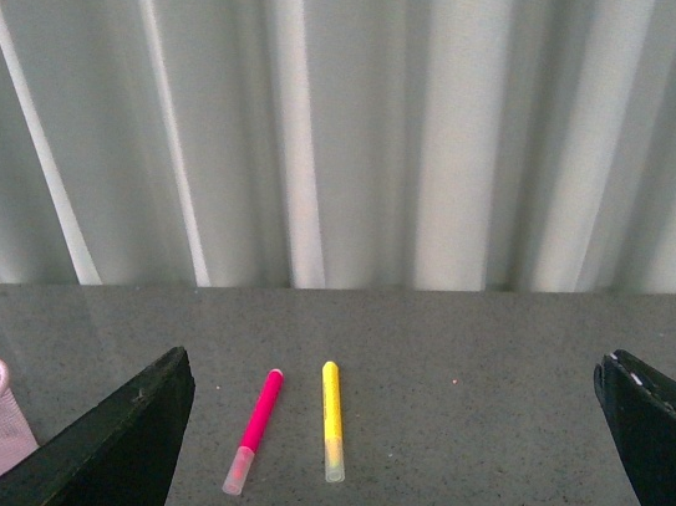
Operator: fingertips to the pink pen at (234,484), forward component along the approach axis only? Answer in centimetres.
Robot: 17.6 centimetres
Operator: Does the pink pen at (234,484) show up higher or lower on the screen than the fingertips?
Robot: lower
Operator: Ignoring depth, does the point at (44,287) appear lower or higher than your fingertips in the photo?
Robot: higher
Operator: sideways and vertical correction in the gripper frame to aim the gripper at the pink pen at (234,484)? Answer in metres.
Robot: 0.099 metres left, 0.292 metres down
